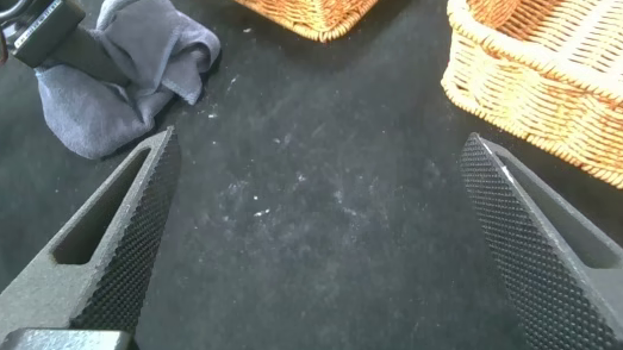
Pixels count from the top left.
Depth of the spot at pixel (242,231) minus depth of the spot at pixel (587,344), in metres? No need to be exact. 0.19
Please report the distance between the lens and the spot at pixel (334,29). Give it in metres. No need to be exact. 0.31
How far does the spot at pixel (554,13) lie from the point of view of this shot, in metres? No need to be exact. 0.28
Calculate the distance from the cloth at pixel (139,64) to the spot at pixel (334,29). Give it in metres. No need to be exact. 0.16
